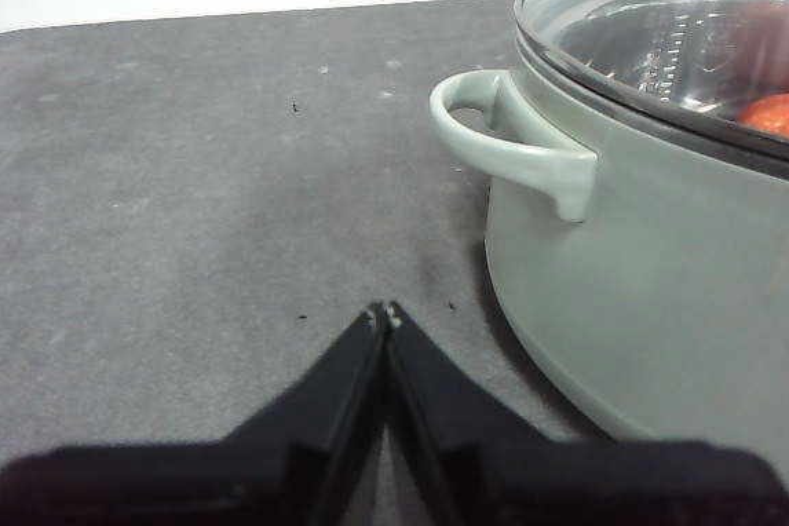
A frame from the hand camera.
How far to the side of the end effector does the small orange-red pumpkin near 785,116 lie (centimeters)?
Right 16.9 cm
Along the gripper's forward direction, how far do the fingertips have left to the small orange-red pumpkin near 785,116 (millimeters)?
144 mm
